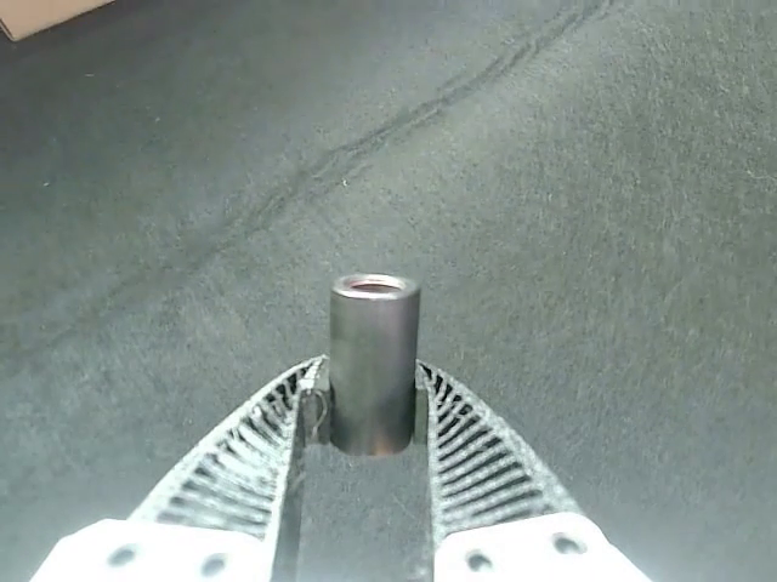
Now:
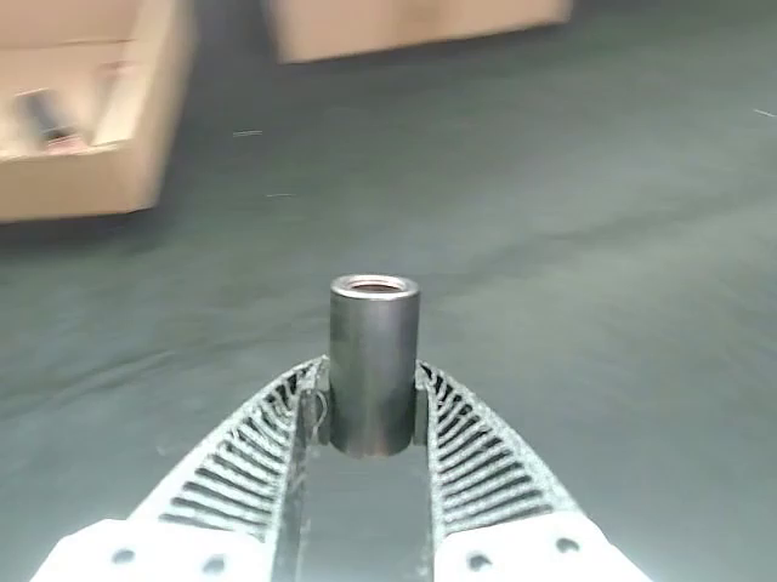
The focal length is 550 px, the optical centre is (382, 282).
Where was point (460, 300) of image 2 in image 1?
[262, 230]
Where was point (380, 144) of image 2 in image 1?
[150, 95]
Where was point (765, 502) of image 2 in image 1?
[545, 326]
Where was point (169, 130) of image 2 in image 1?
out of view
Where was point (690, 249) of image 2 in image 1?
[457, 126]
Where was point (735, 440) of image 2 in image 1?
[514, 283]
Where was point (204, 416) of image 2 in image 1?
[35, 413]
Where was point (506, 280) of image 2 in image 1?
[302, 200]
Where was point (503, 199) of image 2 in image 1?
[284, 121]
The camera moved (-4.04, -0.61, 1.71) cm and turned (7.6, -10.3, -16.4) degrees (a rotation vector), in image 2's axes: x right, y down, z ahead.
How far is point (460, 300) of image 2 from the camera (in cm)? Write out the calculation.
Same point in image 1: (262, 230)
Lens distortion: small
Without the rotation = (262, 230) rotated by (-7.6, 10.3, 16.4) degrees = (371, 286)
Parallax in x = 371 − 460 = -89 px
Pixels from centre = 371 − 382 = -11 px
Depth = (focal length × move right − pixels from centre × move ahead) ÷ parallax = (550 × (-4.04) − (-11) × 1.71) ÷ (-89) = (-2222 − (-18.81)) ÷ (-89) = -2203.19 ÷ (-89) = 24.8 cm
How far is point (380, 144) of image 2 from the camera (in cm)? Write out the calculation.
Same point in image 1: (150, 95)
Lens distortion: small
Without the rotation = (150, 95) rotated by (-7.6, 10.3, 16.4) degrees = (311, 140)
Parallax in x = 311 − 380 = -69 px
Pixels from centre = 311 − 382 = -71 px
Depth = (focal length × move right − pixels from centre × move ahead) ÷ parallax = (550 × (-4.04) − (-71) × 1.71) ÷ (-69) = (-2222 − (-121.41)) ÷ (-69) = -2100.59 ÷ (-69) = 30.4 cm
